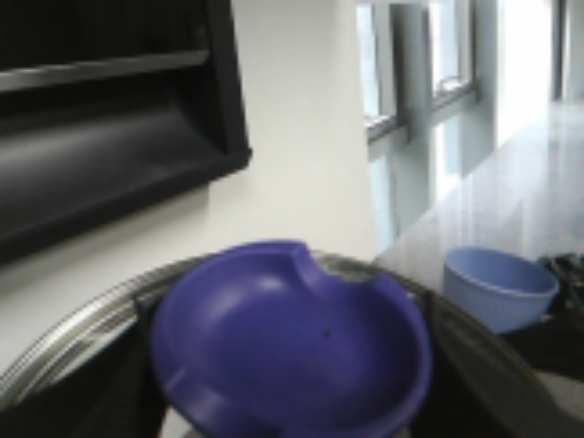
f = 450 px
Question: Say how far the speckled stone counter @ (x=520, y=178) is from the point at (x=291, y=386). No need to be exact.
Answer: 51 in.

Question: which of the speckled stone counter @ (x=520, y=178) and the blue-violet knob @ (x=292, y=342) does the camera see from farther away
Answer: The speckled stone counter.

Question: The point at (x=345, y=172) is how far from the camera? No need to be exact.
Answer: 31 in.

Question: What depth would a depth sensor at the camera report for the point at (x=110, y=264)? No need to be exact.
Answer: 18 in.

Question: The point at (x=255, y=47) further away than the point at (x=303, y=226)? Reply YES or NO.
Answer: NO.

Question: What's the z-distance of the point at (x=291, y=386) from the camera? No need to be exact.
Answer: 4 in.

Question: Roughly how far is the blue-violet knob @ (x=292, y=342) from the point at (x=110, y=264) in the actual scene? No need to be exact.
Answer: 15 in.

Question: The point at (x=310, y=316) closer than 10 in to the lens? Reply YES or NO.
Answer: YES.

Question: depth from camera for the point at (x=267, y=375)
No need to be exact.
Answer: 4 in.

